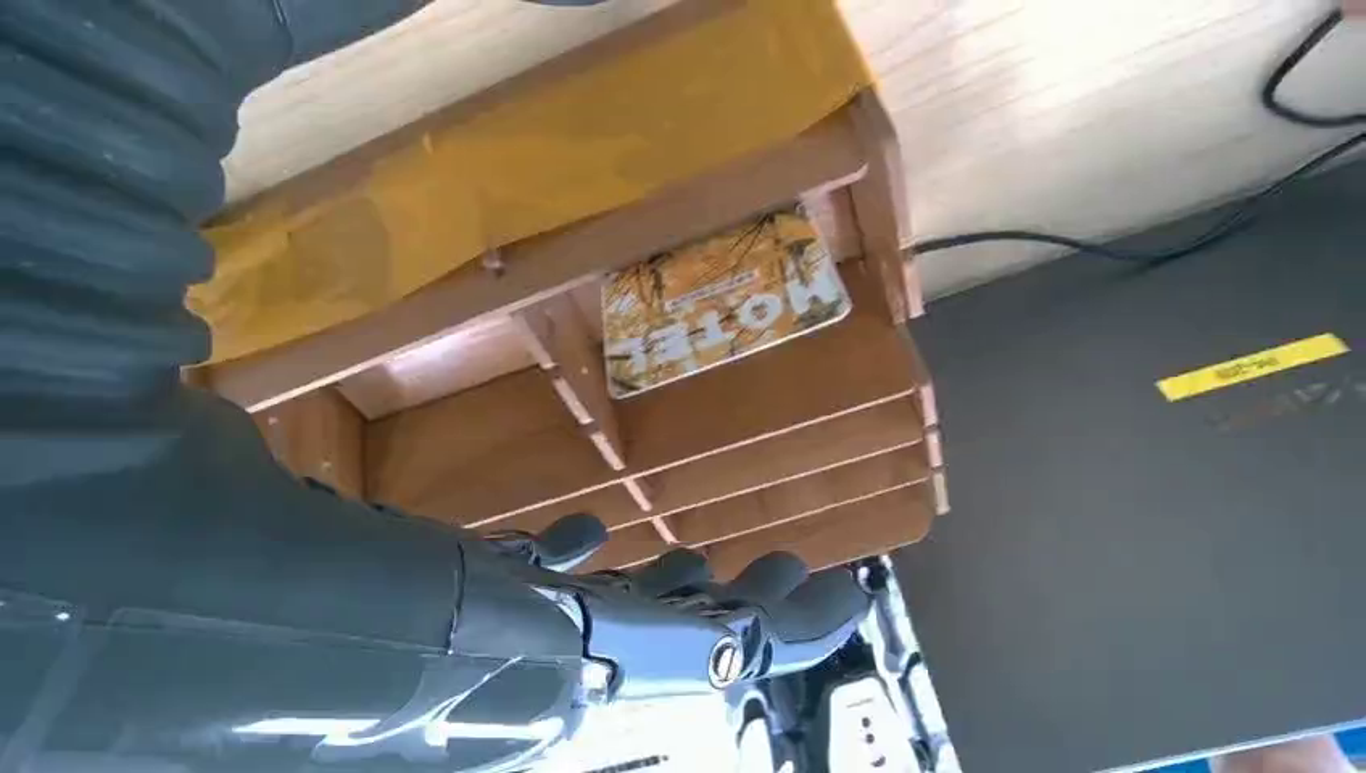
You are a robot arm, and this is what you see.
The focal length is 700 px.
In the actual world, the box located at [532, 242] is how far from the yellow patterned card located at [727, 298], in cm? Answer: 5.9 centimeters
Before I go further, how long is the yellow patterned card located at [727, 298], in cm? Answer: 5.6 centimeters
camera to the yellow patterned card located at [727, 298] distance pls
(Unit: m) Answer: 0.159 meters
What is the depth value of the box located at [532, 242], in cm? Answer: 18.4 centimeters
